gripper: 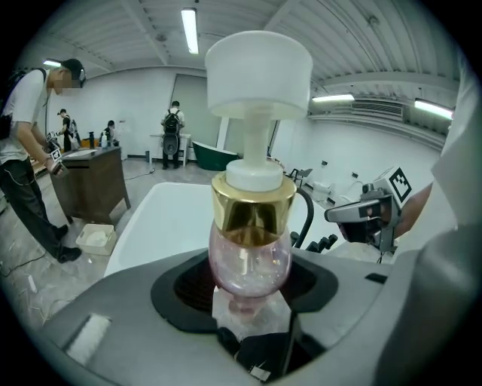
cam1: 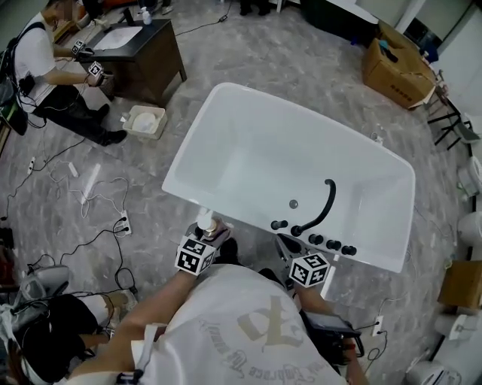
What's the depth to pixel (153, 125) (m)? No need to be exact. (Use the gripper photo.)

2.5 m.

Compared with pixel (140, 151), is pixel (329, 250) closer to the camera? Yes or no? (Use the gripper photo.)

Yes.

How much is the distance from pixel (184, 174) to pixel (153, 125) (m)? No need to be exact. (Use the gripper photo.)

1.9 m.

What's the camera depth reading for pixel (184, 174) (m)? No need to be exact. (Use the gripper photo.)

2.5 m.

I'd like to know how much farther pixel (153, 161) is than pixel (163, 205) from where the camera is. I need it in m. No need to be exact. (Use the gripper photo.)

1.9 m.

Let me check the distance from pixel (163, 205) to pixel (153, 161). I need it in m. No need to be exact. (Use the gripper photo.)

2.9 m.

